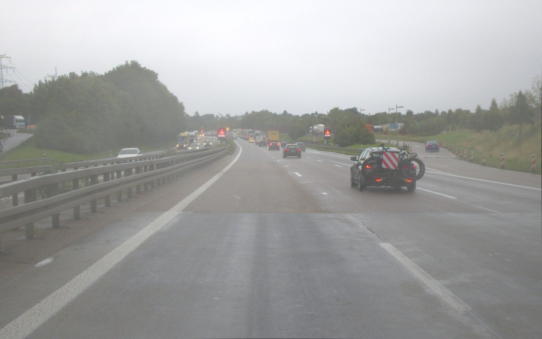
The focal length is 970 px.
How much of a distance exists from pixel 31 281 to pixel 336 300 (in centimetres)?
345

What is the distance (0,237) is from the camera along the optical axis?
49.3ft

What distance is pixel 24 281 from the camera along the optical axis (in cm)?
1061

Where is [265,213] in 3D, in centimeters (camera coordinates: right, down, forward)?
(-7, 94, 1919)

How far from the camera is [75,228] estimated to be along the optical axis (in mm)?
16517

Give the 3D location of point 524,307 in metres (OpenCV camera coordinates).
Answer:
(2.30, 1.26, 8.70)

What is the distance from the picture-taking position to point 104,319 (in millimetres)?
8208

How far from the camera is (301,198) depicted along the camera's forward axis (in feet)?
80.2

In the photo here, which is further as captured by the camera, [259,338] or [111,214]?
[111,214]

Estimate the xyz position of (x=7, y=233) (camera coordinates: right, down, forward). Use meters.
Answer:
(-3.76, 0.96, 13.90)

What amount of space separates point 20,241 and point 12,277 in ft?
12.3

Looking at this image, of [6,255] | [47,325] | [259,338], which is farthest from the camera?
[6,255]

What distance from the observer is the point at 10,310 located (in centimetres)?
865

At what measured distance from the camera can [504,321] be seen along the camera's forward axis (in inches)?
317

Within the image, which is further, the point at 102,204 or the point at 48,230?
the point at 102,204

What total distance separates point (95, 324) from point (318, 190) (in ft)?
66.0

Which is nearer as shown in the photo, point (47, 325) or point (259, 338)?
point (259, 338)

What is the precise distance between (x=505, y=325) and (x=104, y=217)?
1190 cm

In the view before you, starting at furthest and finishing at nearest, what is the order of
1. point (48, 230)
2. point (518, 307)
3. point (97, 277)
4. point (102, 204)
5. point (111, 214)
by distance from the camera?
point (102, 204) > point (111, 214) > point (48, 230) > point (97, 277) > point (518, 307)

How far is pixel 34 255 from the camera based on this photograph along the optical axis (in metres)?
13.0

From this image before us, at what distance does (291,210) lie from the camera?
66.2 feet

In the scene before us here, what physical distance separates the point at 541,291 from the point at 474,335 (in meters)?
2.27

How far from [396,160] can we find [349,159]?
1.39 meters
